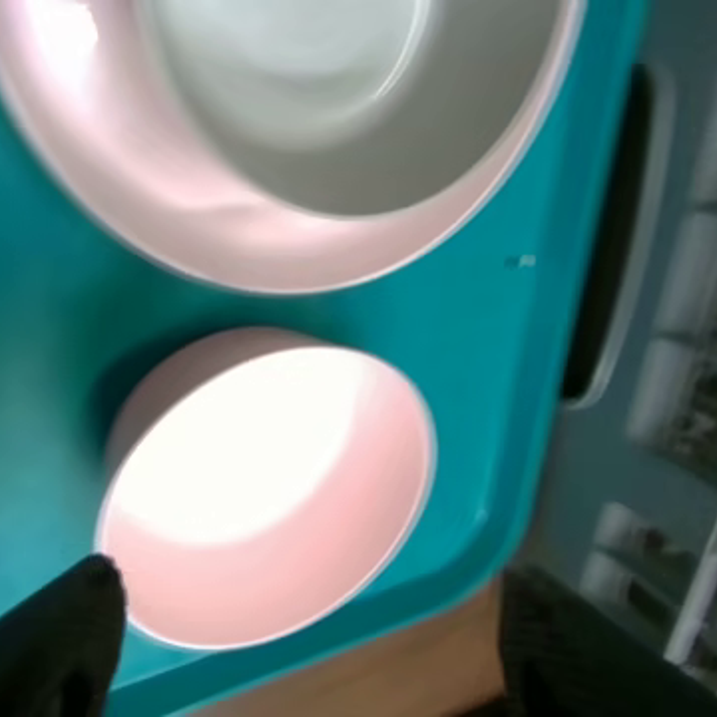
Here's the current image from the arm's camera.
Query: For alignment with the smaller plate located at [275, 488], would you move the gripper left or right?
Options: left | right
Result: left
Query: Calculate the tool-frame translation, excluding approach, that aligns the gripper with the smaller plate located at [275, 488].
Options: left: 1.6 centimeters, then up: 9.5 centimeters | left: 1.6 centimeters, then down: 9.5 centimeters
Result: left: 1.6 centimeters, then down: 9.5 centimeters
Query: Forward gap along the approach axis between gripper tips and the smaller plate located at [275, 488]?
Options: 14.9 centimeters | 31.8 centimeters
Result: 14.9 centimeters
